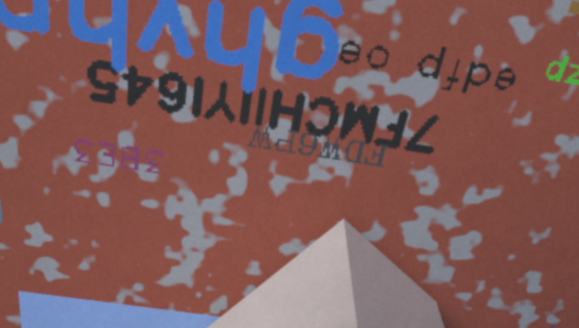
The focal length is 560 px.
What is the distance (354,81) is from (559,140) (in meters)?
0.04

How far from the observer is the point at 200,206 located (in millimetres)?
117

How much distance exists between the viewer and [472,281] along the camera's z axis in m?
0.12

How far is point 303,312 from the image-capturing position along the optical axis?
0.10 m

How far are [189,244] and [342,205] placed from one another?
0.113 ft

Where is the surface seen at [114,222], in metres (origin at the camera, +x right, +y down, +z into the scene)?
(-0.037, 0.012, 0.119)

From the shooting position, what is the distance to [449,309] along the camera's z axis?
12.9 cm

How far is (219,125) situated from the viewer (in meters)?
0.11

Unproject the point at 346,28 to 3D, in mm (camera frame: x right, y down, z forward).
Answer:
(10, -24, 100)

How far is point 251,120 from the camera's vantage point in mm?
108

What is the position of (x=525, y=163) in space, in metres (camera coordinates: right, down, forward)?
(0.047, 0.000, 0.111)

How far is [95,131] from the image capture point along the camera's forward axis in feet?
0.36

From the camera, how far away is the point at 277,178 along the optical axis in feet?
0.37

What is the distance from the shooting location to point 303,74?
10.4cm
